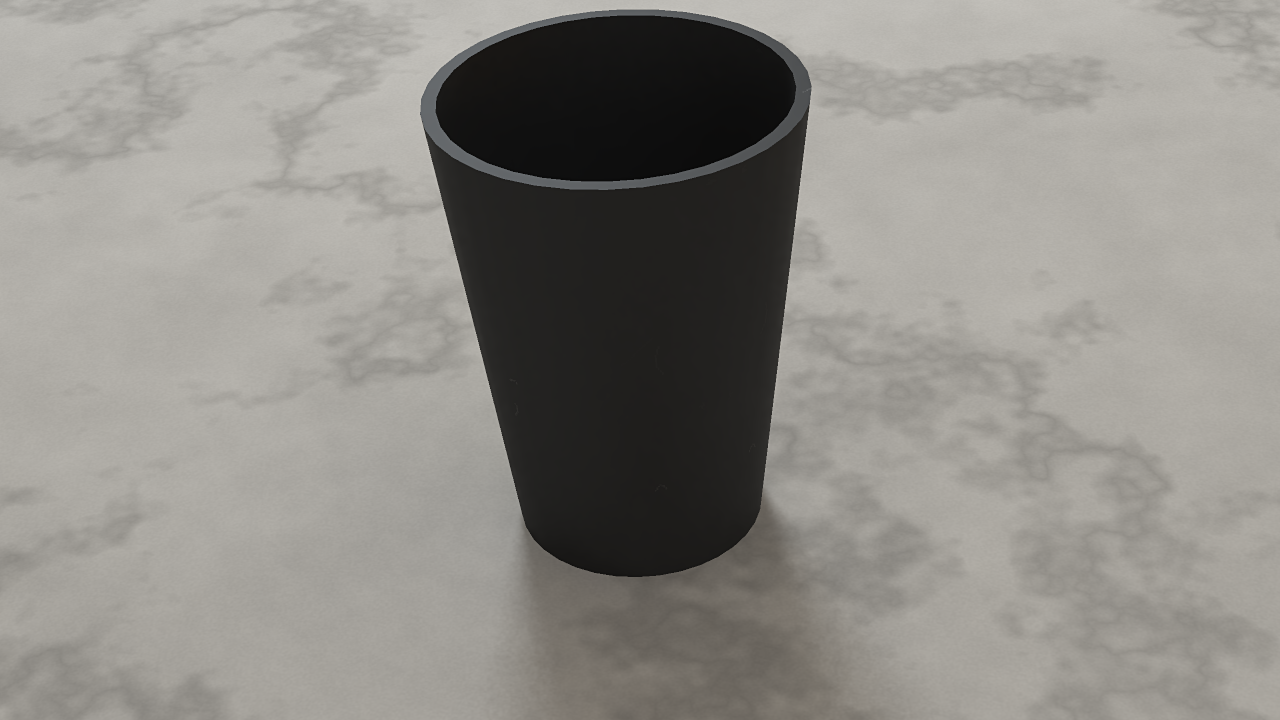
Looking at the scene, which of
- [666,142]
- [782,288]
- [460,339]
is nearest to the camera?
[782,288]

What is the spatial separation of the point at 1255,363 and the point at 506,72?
0.195m

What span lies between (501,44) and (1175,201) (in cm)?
21.7

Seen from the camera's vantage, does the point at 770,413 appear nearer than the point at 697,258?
No

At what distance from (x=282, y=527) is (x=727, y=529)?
0.328ft

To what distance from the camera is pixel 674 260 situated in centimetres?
38.3

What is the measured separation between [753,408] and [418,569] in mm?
82

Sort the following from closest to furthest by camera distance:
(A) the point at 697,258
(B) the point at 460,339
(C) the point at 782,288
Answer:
(A) the point at 697,258 < (C) the point at 782,288 < (B) the point at 460,339

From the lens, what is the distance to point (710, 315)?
396 mm

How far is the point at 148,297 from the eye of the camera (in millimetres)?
540

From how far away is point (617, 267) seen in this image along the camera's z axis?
383 millimetres

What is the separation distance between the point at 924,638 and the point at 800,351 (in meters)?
0.107

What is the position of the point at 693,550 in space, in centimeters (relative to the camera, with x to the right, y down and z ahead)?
(1.1, 4.0, 43.6)

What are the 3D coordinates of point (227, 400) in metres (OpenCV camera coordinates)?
(-0.100, 0.010, 0.499)

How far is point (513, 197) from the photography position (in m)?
0.378

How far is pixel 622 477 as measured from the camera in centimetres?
41.8

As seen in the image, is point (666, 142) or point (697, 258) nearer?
point (697, 258)

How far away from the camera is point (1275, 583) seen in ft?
1.395

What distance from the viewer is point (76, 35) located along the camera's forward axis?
26.67 inches

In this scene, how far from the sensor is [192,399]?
50.0 cm

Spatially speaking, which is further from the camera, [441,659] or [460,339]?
[460,339]

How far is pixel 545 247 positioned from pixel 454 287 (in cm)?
15.7

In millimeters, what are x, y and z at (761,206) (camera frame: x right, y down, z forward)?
(23, -29, 388)
